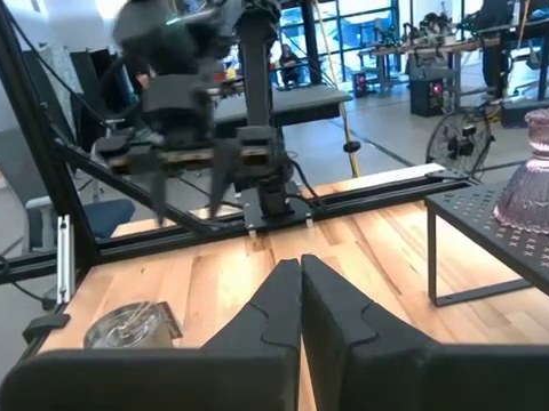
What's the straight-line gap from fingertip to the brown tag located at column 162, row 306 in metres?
0.314

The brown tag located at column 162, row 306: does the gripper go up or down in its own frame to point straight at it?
down

